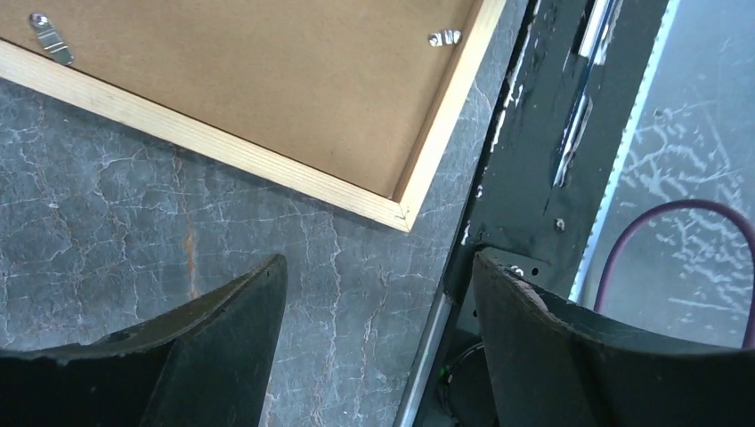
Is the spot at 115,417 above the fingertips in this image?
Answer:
No.
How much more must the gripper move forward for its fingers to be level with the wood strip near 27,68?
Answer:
74 mm.
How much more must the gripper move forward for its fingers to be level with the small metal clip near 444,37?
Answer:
153 mm.
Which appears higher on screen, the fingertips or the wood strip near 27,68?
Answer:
The wood strip near 27,68.
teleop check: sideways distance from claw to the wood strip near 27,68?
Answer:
Left 151 mm.
